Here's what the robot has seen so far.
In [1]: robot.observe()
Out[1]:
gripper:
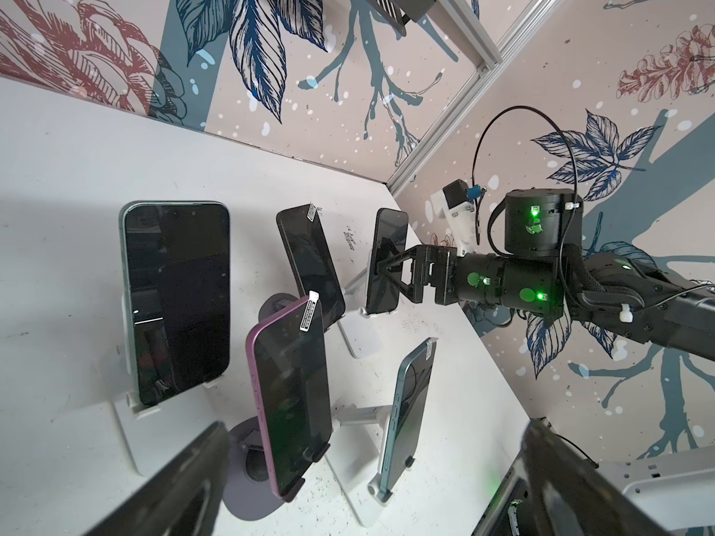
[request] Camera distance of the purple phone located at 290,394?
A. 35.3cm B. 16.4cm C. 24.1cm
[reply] C. 24.1cm
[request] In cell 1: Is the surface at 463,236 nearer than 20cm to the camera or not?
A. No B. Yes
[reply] A. No
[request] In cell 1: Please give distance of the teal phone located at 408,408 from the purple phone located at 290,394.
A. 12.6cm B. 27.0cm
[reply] A. 12.6cm
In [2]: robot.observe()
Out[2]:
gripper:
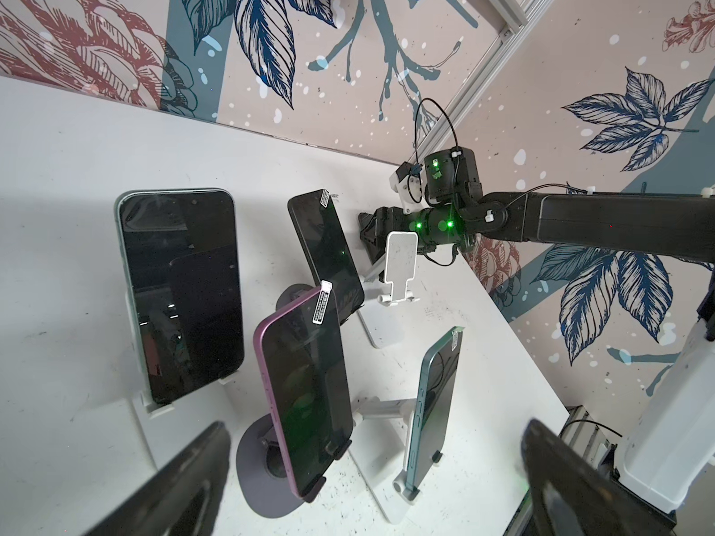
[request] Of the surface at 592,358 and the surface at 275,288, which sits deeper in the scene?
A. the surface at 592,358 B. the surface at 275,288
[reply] A. the surface at 592,358
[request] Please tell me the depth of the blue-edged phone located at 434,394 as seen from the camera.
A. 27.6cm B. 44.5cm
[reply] A. 27.6cm
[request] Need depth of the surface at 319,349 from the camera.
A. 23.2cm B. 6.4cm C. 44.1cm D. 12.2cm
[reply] A. 23.2cm
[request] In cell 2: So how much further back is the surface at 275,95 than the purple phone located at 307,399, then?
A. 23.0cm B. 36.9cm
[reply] B. 36.9cm
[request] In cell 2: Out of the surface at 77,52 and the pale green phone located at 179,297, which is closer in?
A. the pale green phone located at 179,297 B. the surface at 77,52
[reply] A. the pale green phone located at 179,297
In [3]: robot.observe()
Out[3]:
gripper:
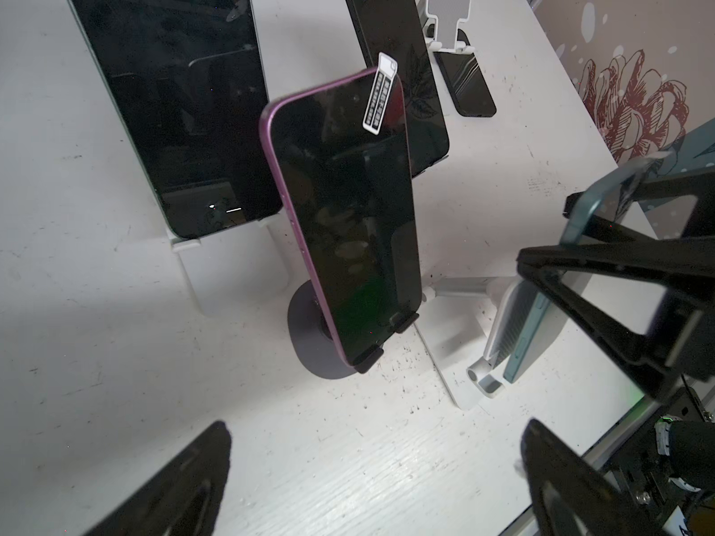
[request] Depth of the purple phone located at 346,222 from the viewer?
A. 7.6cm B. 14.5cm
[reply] B. 14.5cm
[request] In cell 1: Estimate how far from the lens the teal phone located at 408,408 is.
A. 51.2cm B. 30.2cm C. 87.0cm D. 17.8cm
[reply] B. 30.2cm
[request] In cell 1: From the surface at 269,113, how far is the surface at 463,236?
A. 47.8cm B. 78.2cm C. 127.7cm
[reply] A. 47.8cm
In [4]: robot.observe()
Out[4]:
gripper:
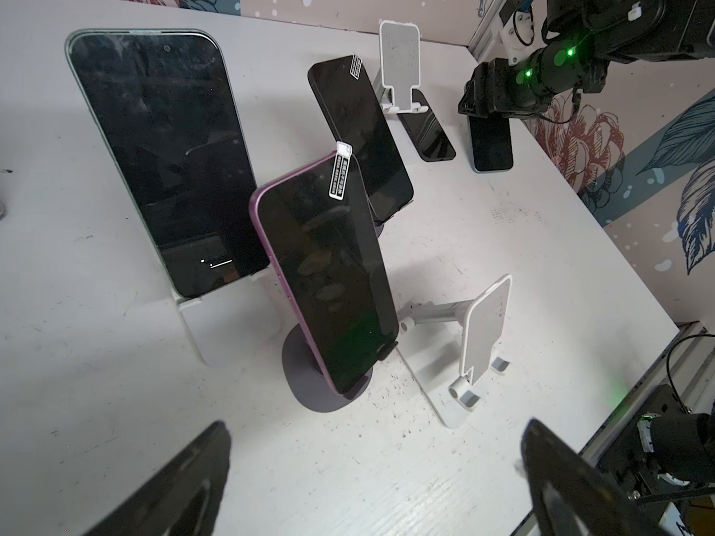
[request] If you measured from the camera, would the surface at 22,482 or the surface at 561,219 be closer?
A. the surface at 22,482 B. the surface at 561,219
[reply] A. the surface at 22,482
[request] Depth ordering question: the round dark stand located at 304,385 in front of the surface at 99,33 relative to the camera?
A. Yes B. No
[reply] B. No
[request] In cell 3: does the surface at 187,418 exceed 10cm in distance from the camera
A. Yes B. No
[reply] A. Yes
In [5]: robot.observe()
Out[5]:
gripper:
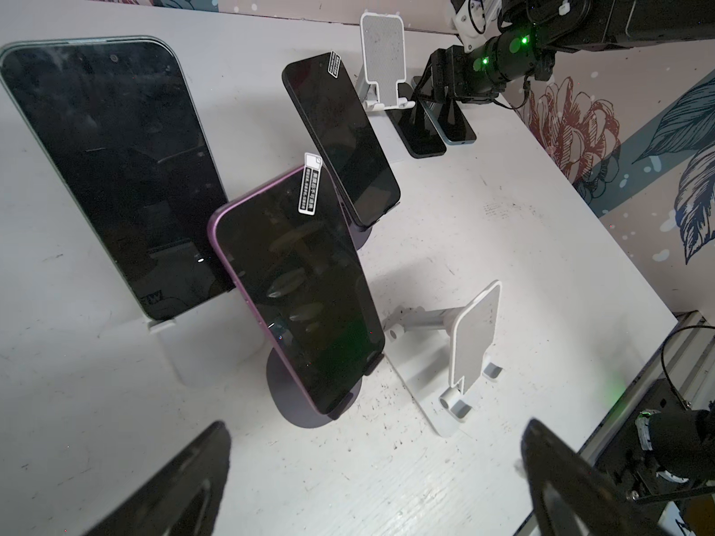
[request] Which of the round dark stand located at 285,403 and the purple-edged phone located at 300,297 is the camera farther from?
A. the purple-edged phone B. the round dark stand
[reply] B. the round dark stand
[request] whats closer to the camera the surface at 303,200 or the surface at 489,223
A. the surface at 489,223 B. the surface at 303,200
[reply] B. the surface at 303,200
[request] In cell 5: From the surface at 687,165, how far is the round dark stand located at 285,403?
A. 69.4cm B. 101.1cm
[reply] A. 69.4cm
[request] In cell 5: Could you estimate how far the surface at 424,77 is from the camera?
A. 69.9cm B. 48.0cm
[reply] B. 48.0cm
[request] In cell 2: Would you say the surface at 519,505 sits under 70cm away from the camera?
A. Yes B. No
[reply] A. Yes
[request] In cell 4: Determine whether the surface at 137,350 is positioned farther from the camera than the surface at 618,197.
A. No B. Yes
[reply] A. No
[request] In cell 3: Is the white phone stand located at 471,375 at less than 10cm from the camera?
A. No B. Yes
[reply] A. No
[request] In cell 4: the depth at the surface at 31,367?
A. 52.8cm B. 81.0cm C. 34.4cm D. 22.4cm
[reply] D. 22.4cm
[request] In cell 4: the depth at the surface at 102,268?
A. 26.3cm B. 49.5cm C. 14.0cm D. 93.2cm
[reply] A. 26.3cm
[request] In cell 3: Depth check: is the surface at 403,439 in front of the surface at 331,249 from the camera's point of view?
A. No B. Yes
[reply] A. No
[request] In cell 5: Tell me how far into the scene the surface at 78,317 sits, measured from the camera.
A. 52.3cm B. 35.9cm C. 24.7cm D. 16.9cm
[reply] C. 24.7cm
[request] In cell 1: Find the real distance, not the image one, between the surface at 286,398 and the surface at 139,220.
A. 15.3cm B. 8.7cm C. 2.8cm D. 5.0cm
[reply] A. 15.3cm
